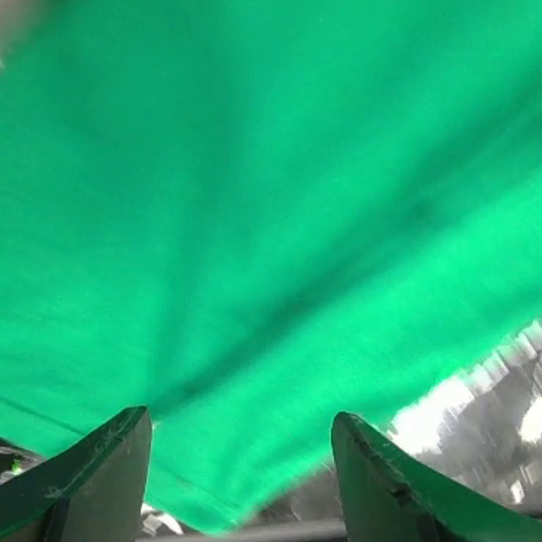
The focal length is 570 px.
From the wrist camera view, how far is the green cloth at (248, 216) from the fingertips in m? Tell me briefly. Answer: Close to 0.069 meters.
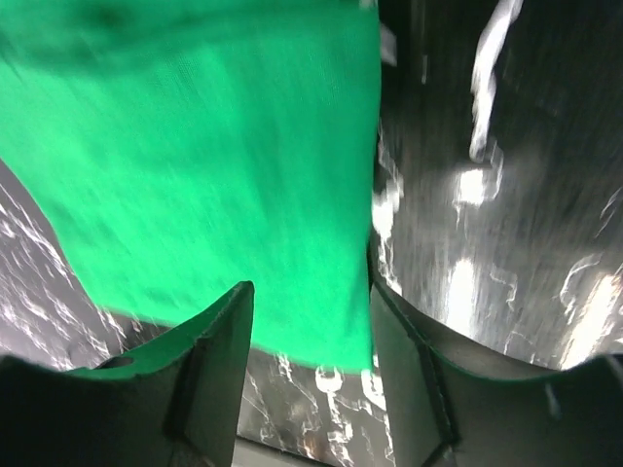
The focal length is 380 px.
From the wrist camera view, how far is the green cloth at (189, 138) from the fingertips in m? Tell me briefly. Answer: Close to 0.078 meters.
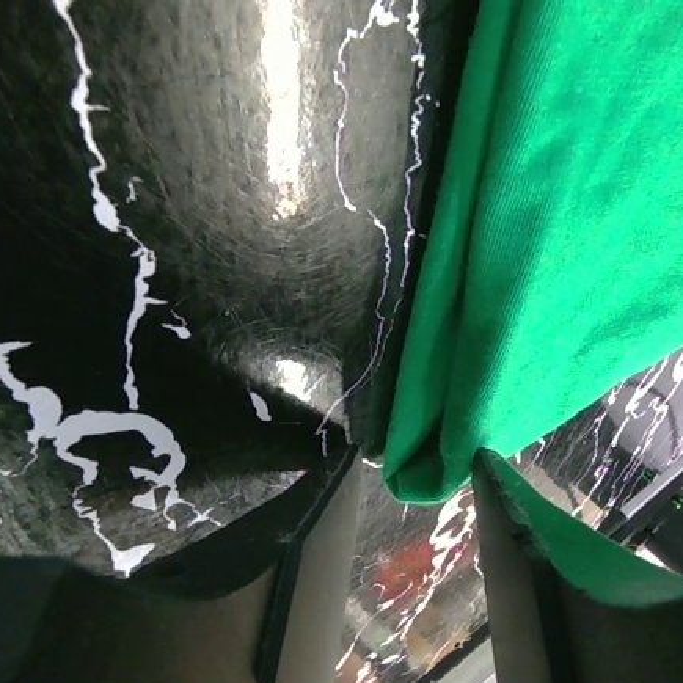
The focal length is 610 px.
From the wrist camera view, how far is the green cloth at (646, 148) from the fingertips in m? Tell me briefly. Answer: Close to 0.087 meters.
